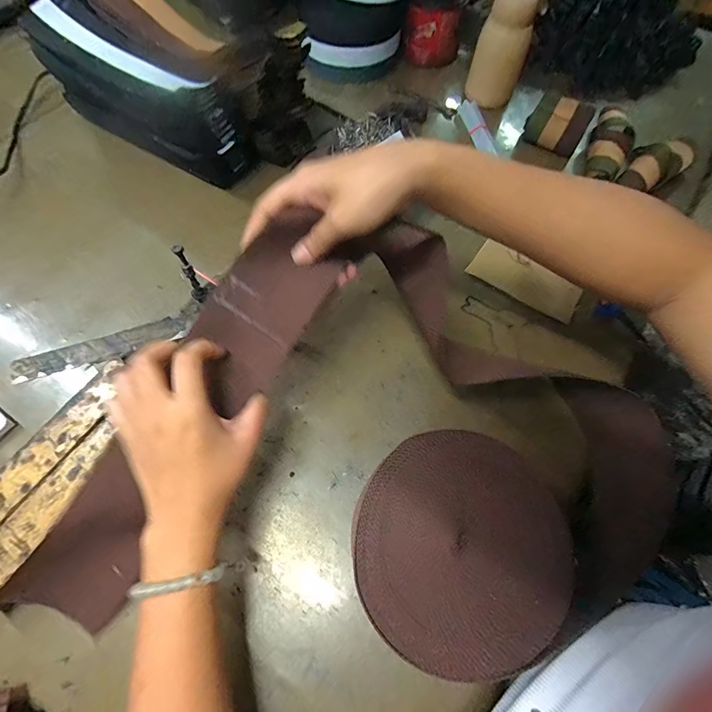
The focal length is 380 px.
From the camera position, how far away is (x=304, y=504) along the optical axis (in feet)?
1.172

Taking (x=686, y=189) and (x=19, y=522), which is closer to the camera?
(x=19, y=522)

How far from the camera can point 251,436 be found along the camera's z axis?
283 millimetres

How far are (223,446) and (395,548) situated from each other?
0.473ft

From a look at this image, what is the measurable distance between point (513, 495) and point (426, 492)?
65 millimetres

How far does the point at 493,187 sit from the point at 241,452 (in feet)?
0.831

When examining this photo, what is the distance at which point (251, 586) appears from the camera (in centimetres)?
32.9

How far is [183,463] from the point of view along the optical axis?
256 mm

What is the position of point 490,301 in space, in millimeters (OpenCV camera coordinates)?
(163, -66, 458)

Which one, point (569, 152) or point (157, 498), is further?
point (569, 152)

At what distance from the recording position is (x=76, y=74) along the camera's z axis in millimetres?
496

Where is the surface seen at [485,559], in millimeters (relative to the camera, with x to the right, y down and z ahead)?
(93, 146, 271)

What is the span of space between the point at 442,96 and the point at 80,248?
2.093ft

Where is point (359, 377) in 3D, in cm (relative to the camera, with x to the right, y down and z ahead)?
(0.4, 2.3, 41.8)

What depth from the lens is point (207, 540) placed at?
260 mm

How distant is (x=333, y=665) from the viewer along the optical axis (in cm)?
30.7

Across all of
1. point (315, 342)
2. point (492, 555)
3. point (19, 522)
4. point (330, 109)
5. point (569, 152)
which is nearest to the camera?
point (492, 555)

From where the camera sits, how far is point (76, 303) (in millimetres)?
444

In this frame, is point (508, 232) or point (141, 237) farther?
point (141, 237)

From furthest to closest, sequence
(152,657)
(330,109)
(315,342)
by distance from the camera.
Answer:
1. (330,109)
2. (315,342)
3. (152,657)

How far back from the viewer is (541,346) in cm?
42.6

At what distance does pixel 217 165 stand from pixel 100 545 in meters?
0.439

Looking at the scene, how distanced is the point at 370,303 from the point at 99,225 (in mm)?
380
